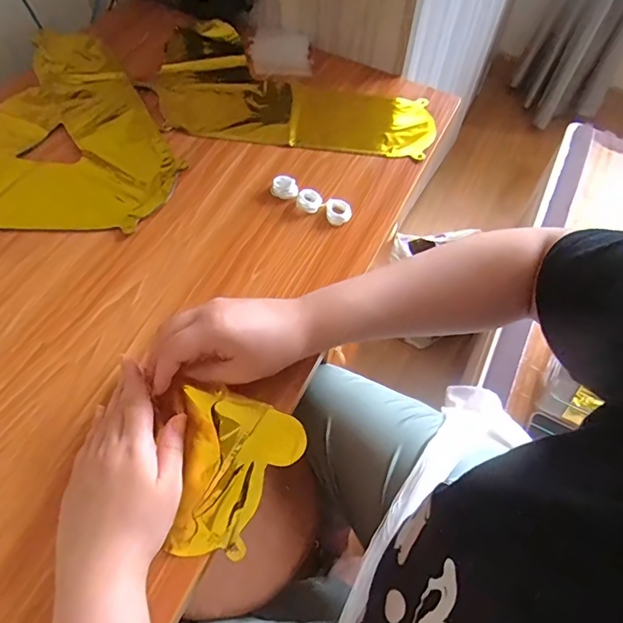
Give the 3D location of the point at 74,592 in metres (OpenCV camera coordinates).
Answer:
(-0.150, 0.178, 0.290)

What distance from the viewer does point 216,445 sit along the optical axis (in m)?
0.364

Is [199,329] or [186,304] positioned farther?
[186,304]

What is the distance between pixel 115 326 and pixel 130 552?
0.688 ft

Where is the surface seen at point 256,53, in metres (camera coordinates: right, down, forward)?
(-0.086, -0.402, 0.717)

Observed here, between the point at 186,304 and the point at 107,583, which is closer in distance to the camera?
the point at 107,583

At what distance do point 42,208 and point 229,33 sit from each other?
0.378 metres

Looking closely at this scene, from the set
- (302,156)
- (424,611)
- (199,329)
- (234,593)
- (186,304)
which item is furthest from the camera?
(234,593)

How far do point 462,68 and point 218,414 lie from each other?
4.131 feet

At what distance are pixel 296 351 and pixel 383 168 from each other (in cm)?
28.4

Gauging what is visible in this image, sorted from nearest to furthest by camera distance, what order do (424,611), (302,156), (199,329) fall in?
(424,611) → (199,329) → (302,156)

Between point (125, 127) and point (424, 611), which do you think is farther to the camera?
point (125, 127)

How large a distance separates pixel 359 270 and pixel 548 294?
0.190m

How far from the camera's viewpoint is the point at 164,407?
37.8 centimetres

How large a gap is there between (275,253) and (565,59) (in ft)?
5.329

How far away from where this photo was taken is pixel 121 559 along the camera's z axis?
304 millimetres

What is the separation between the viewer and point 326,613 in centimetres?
68.8

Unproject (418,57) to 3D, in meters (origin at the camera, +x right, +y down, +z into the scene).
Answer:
(0.254, -0.601, 1.086)

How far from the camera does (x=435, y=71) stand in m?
1.145

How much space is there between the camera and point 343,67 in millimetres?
669

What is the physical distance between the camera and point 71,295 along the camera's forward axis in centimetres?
45.8

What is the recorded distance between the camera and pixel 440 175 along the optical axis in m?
1.700

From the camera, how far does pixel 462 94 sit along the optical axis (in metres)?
1.389
